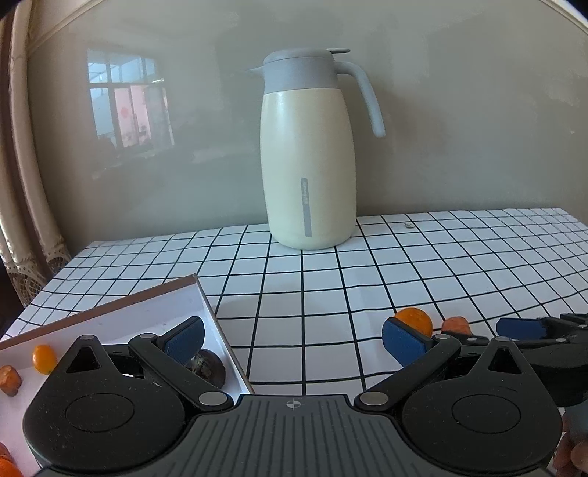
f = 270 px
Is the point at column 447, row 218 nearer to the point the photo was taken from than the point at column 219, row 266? no
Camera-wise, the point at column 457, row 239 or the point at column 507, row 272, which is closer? point at column 507, row 272
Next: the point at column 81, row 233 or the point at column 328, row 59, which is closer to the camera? point at column 328, row 59
